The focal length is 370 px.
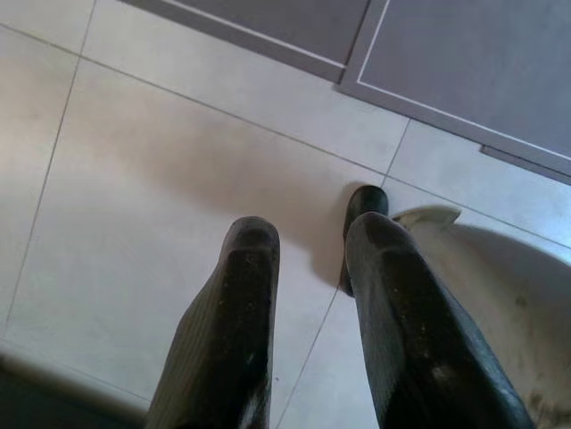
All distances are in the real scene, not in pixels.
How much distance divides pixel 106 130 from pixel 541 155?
740 millimetres

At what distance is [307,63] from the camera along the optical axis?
23.95 inches

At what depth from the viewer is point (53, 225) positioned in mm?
679

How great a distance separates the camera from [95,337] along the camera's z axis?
0.718 metres

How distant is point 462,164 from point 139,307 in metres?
0.644

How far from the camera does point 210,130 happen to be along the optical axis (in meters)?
0.635

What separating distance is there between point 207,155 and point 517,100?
526 mm

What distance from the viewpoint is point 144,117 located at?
63.6 centimetres

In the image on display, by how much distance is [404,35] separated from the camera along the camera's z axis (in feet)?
1.944

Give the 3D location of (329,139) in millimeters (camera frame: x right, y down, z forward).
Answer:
(71, -127, 625)

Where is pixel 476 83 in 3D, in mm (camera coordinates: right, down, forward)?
(309, -213, 593)

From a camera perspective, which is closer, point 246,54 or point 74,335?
point 246,54

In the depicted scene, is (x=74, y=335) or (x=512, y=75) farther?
(x=74, y=335)

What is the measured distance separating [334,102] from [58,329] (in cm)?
69.1

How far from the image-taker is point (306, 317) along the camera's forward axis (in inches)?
26.70

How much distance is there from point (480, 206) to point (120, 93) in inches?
25.76

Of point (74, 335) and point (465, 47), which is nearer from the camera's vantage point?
point (465, 47)

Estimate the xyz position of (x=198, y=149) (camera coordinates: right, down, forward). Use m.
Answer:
(-0.159, -0.112, 0.641)

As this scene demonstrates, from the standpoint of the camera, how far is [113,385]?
72.7 cm

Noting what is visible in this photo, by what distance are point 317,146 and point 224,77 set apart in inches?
7.74

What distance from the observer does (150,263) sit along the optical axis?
676 mm
